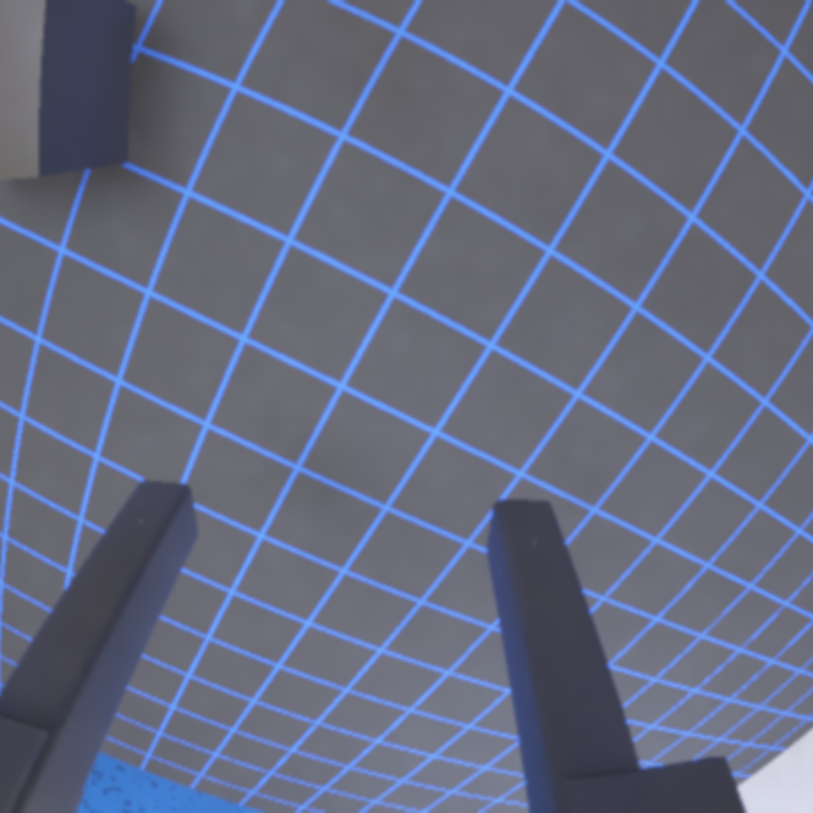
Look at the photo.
Question: Before grasping the cube, does the gripper need to go left? Return JSON.
Answer: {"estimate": true}

Question: how far to strafe and how far to raise or lower to aim at pixel (497, 698)
Answer in mm. Return JSON. Count right and down as positive.
Answer: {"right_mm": 60, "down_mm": 149}

Question: Sideways adjustment for pixel (260, 511) (mm)? Return JSON. Count right as positive.
Answer: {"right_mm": -35}

Question: How much does the wrist need to advance for the fingertips to be even with pixel (497, 698) (mm)? Return JSON.
Answer: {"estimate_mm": 67}

Question: What's the forward offset of the cube from the fingertips along the tool axis (mm)? Return JSON.
Answer: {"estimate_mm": 13}

Question: Operator here: in the gripper camera, should I jog up or down to aim at the cube? Return JSON.
Answer: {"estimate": "up"}

